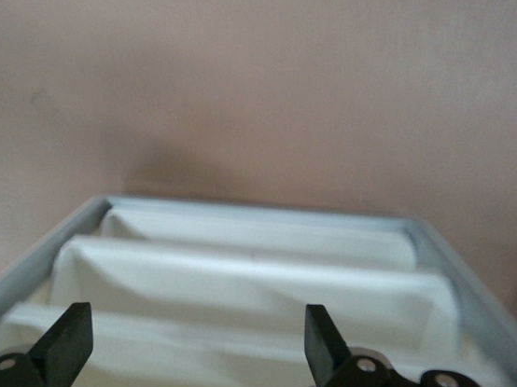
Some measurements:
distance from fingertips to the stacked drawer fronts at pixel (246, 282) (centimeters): 8.3
